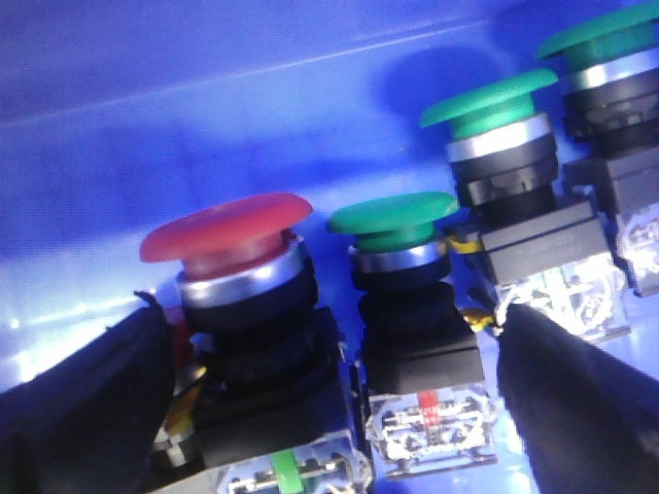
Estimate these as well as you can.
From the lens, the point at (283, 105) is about 16.5 cm away.
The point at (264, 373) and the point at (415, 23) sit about 11.8 cm from each other.
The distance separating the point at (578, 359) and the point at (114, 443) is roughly 7.4 cm.
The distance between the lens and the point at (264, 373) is 11.1 cm.
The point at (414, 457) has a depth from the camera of 14.7 cm.
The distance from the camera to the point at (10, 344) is 16.5 cm.
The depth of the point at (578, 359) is 7.9 cm.
